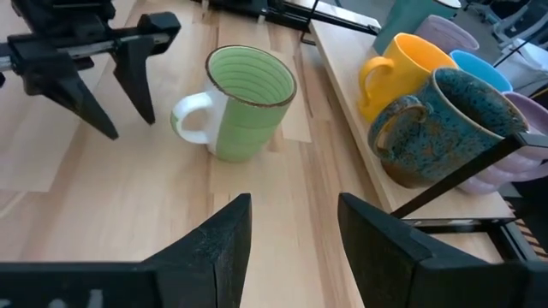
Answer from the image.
Query: If a crop mistakenly cut the dark mug at (440, 124) out of the photo, which half was removed, left or right?
Result: Right
Query: If the pale green ceramic mug at (259, 76) and the dark mug at (440, 124) were accidentally swapped, on which side of the dark mug at (440, 124) would the pale green ceramic mug at (259, 76) then be, right or left?
Result: Right
Query: If you convert top-origin pixel y to y-up coordinates using y' = height - y, which has the smaller y', the dark mug at (440, 124) or the pale green ceramic mug at (259, 76)?
Result: The dark mug
Query: If someone said the camera shows the handle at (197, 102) on the gripper's left, would you disagree or agree?
Result: Agree
